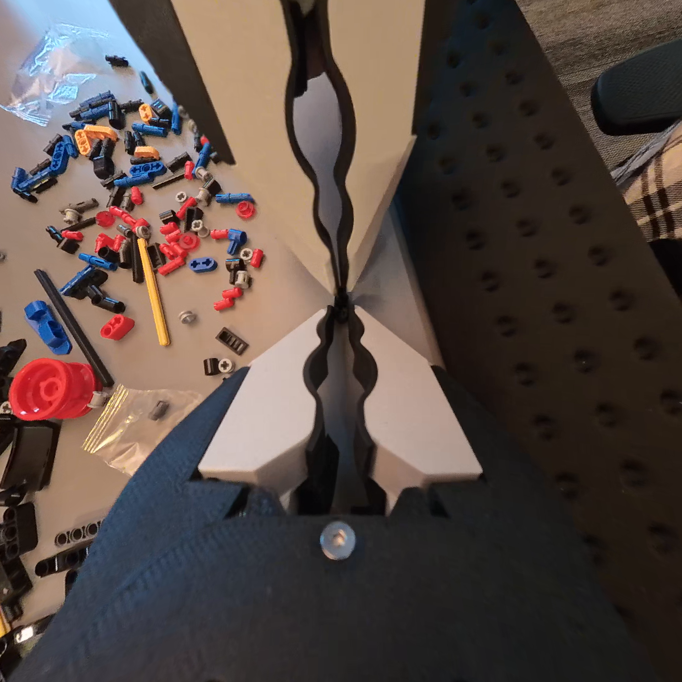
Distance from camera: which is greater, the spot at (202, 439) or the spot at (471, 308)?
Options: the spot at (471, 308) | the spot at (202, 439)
the spot at (471, 308)
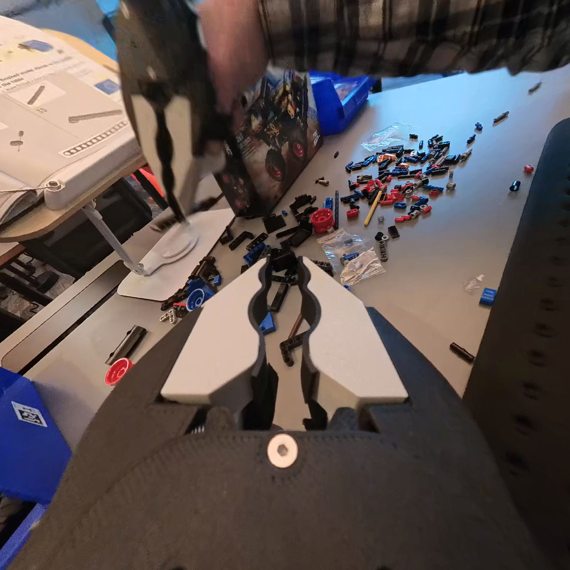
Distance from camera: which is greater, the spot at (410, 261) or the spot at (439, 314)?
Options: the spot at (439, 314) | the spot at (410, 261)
the spot at (410, 261)
